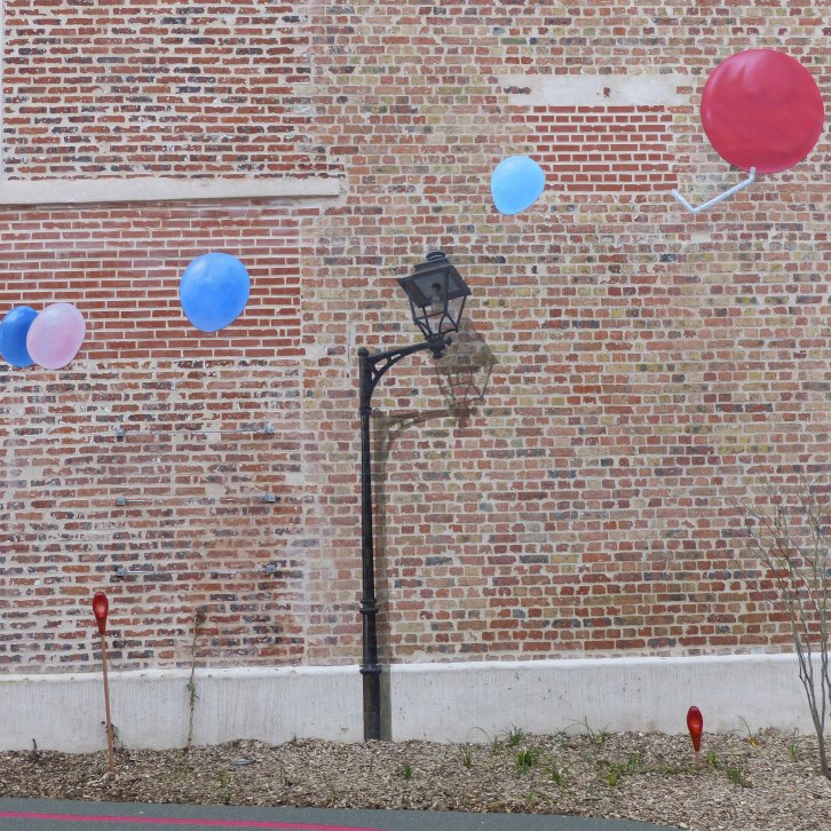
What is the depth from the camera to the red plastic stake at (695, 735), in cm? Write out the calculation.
Opposite edges: (696, 706), (696, 764)
Real size across the view ≈ 35.6 cm
Size in pixels = 764 - 706 = 58 px
Focal length ≈ 970 px
Distance from the camera = focal length · real size / size in pixels = 970 · 35.6 / 58 = 595.4 cm
